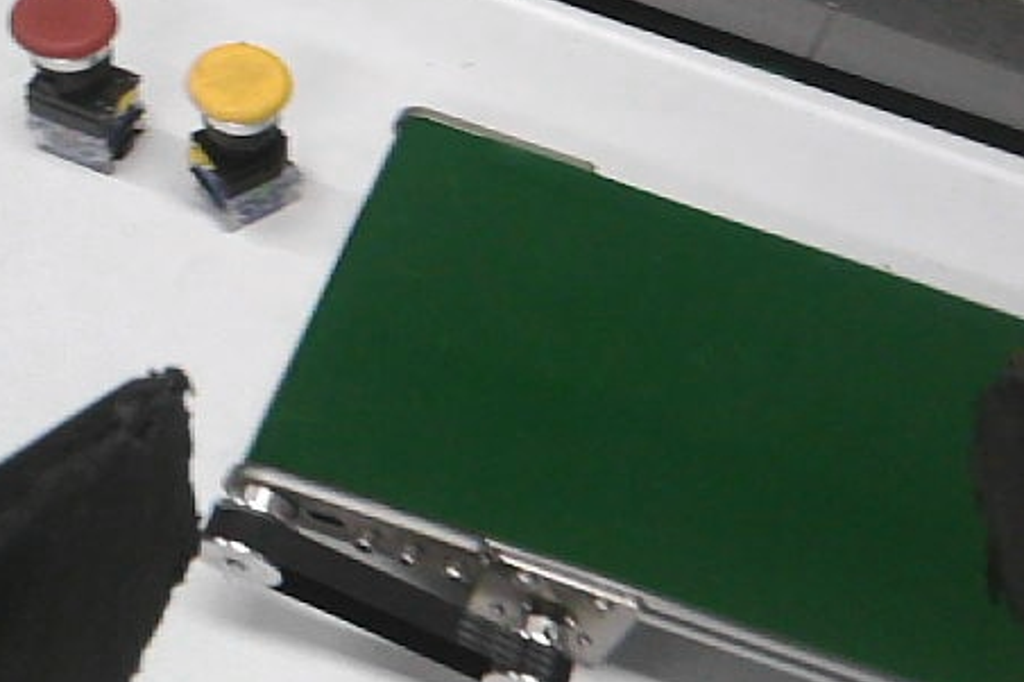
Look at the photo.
As the camera sees it, on which side, right or left, is the red button at column 62, row 21 free to be touched without a sideways swipe also catching the yellow button at column 239, row 80? left
In the picture, if the yellow button at column 239, row 80 slid a little to the left, would the sideways gap between the yellow button at column 239, row 80 and the red button at column 62, row 21 widen? no
